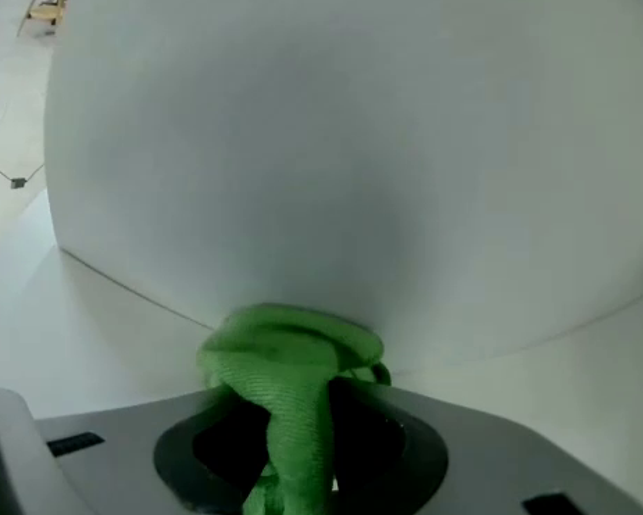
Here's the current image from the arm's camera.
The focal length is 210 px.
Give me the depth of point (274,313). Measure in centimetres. From the viewpoint of this photo, point (274,313) is 10.0 cm away.
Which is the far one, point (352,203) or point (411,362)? Checking point (352,203) against point (411,362), the farther from the camera turns out to be point (411,362).
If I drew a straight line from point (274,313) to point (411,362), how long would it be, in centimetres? The straight-line distance between point (274,313) and point (411,362) is 10.1 cm.
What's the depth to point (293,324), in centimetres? The range from the camera to point (293,324) is 9.8 cm.
